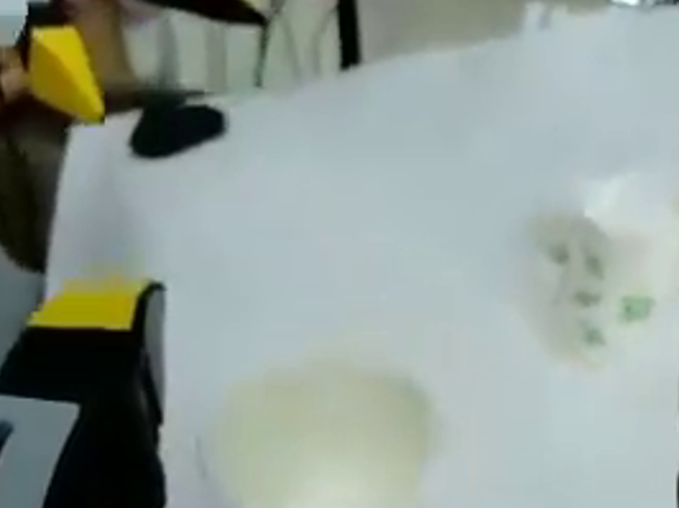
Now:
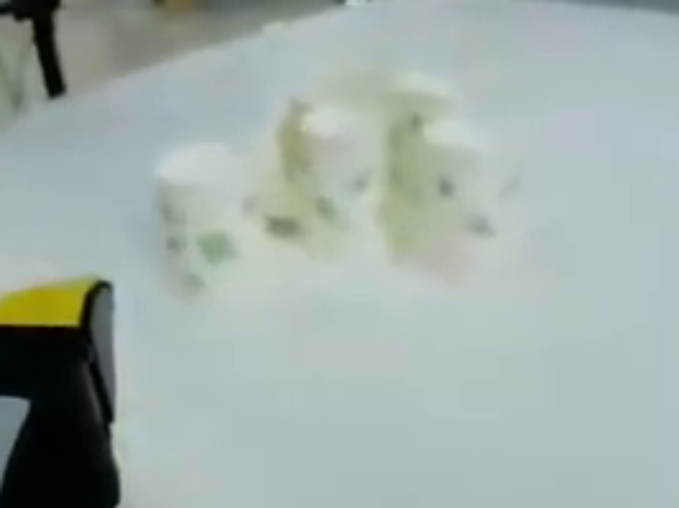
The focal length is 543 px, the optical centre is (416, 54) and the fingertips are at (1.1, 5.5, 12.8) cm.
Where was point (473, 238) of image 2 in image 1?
out of view
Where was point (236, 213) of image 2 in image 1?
[663, 273]
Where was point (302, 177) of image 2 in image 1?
out of view
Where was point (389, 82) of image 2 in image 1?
out of view
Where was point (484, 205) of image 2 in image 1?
out of view
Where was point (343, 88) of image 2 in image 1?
out of view
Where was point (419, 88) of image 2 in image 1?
out of view
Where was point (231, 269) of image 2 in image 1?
[639, 330]
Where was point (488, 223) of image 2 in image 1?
out of view
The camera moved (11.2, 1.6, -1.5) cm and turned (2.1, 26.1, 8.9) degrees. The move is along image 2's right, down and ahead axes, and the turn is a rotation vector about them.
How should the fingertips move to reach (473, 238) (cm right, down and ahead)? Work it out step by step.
Match in image 1: out of view, so can't triangulate
Estimated depth ≈ 27.6 cm
Right of the camera ≈ 3.1 cm
Down from the camera ≈ 9.8 cm
From the fingertips = (right, down, depth) - fingertips = (3.1, 9.8, 27.6) - (1.1, 5.5, 12.8) = (2.0, 4.3, 14.8) cm
Would the fingertips close on that exact spot? no
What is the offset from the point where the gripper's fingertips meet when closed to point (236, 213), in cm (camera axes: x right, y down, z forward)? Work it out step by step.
Match in image 1: (663, 273)
Lens distortion: too large to triangulate
Estimated depth ≈ 25.1 cm
Right of the camera ≈ -8.9 cm
Down from the camera ≈ 7.9 cm
From the fingertips = (right, down, depth) - fingertips = (-8.9, 7.9, 25.1) - (1.1, 5.5, 12.8) = (-10.0, 2.4, 12.3) cm
Would the fingertips close on that exact spot? no
